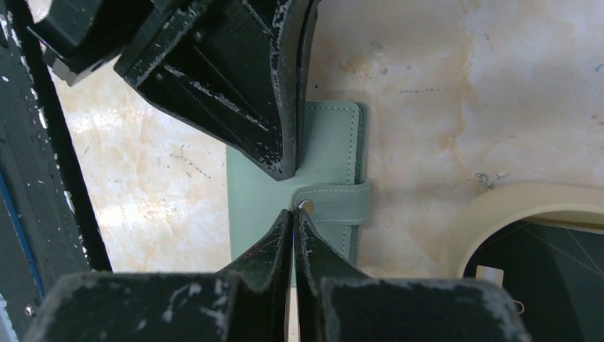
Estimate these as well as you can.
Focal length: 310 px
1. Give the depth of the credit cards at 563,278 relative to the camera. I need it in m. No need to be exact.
0.13 metres
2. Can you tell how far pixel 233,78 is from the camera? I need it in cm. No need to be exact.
12 centimetres
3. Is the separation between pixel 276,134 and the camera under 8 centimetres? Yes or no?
no
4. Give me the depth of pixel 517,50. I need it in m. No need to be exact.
0.14 metres
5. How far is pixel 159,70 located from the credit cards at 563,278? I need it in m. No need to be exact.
0.19 metres
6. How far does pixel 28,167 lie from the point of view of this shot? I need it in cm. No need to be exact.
24 centimetres
